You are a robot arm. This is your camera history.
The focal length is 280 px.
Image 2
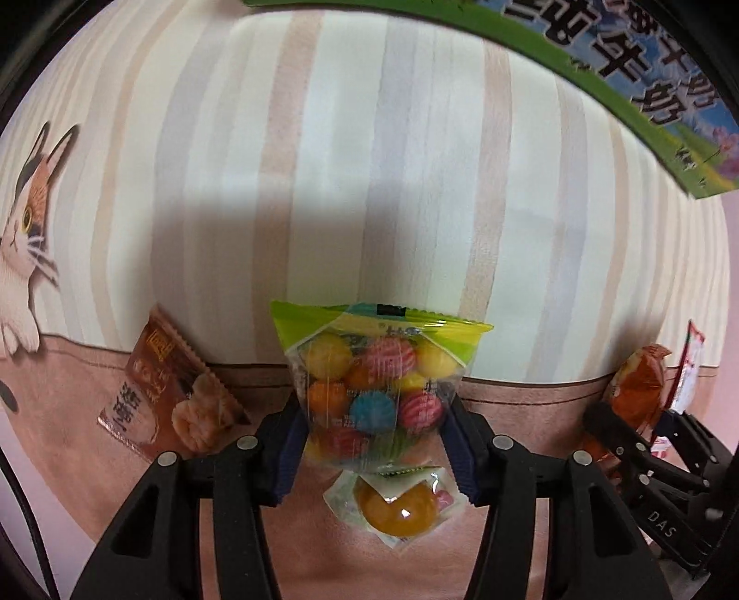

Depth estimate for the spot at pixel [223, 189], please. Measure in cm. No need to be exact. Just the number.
9
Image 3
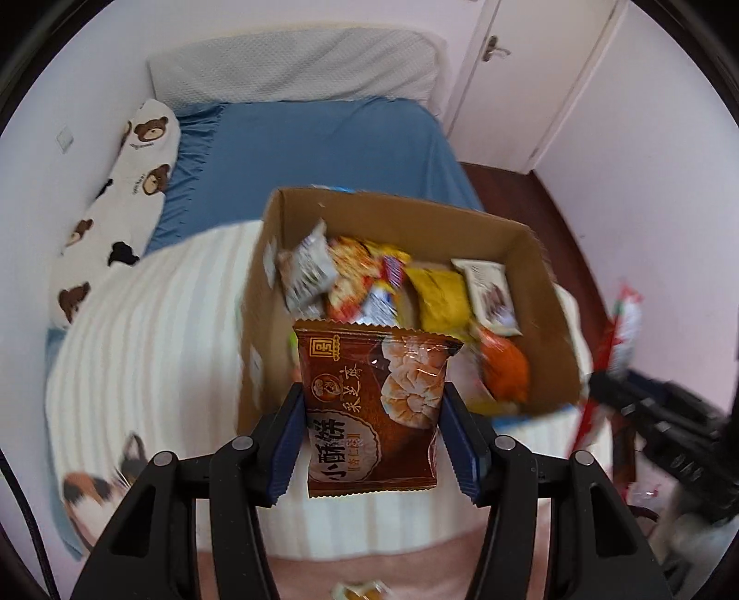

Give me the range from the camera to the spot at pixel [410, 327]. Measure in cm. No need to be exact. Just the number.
36
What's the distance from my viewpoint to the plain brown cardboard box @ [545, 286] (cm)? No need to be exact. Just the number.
32
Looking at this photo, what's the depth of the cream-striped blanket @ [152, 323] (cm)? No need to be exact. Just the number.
27
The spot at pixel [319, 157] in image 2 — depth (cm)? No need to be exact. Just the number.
9
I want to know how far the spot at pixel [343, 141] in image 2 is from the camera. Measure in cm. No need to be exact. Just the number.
9
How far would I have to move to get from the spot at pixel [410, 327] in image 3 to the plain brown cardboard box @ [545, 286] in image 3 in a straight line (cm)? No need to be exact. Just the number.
19
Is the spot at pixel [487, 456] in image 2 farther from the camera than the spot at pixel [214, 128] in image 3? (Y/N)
N
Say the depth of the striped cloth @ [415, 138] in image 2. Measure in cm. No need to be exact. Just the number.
9
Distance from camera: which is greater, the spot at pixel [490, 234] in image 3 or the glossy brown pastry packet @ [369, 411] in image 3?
spot at pixel [490, 234] in image 3
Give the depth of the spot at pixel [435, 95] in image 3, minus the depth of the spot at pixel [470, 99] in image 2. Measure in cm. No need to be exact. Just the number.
118
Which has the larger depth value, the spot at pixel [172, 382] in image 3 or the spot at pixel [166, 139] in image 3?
spot at pixel [166, 139] in image 3
